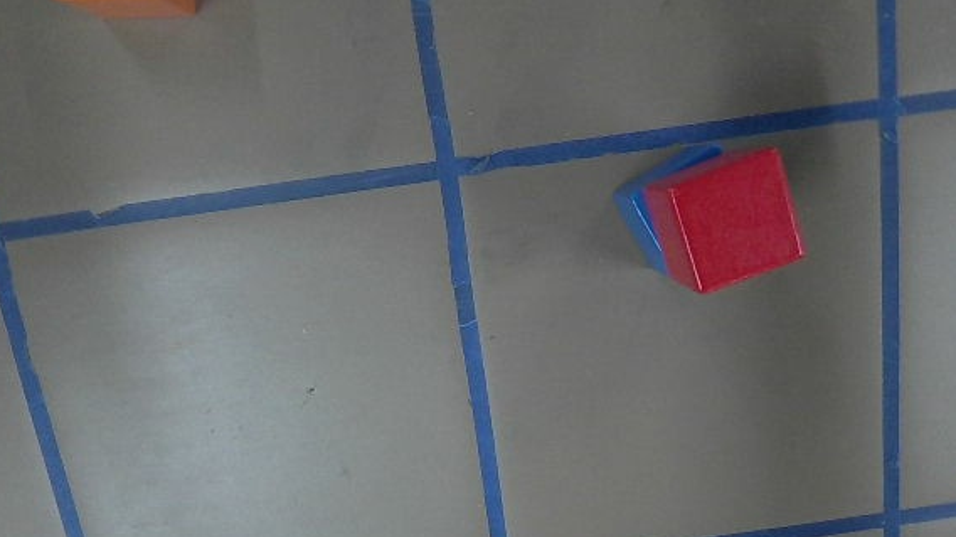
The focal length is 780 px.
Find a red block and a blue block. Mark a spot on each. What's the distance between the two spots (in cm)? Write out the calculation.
Red block: at (724, 221), depth ≈ 33.2 cm
Blue block: at (632, 194), depth ≈ 37.9 cm
Offset in the image plane ≈ 3.8 cm
Depth offset = 37.9 - 33.2 = 4.7 cm
Straight-line distance = √(offset in the image plane² + depth offset²) = √(3.8² + 4.7²) = 6.0 cm
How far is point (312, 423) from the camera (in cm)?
44.8
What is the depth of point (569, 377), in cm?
44.7
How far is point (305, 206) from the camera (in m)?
0.419
